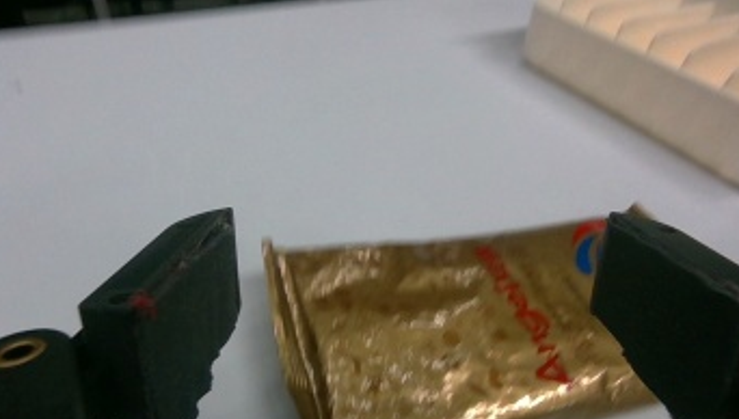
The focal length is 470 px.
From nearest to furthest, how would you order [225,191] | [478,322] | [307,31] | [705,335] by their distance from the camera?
[705,335] → [478,322] → [225,191] → [307,31]

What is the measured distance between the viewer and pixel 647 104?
31.9 cm

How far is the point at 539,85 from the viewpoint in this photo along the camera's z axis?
0.376m

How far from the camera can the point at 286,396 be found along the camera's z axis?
0.164 m

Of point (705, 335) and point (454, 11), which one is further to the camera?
point (454, 11)

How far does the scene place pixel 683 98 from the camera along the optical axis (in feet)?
0.972

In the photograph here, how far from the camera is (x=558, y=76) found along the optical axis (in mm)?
373

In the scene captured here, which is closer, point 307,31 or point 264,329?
point 264,329

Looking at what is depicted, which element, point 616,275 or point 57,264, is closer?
point 616,275

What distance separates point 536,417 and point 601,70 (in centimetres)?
27.7

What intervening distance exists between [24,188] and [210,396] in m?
0.149

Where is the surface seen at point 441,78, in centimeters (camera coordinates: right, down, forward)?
(5.6, -10.1, 36.4)

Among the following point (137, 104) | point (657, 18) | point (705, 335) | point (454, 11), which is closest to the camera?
point (705, 335)

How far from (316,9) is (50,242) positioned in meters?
0.330

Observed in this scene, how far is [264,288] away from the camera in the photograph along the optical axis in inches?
7.81

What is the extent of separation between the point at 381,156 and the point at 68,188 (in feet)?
0.537

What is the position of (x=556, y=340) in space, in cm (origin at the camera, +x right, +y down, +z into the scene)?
(6.6, 4.6, 16.4)

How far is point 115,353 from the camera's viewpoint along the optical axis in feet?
0.211

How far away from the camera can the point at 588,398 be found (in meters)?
0.154

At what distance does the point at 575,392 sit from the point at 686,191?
0.197m

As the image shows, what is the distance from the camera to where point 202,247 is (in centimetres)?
8.5

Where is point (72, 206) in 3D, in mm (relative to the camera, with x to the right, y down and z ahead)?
(-141, -1, 222)

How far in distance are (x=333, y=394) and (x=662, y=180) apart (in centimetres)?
25.8
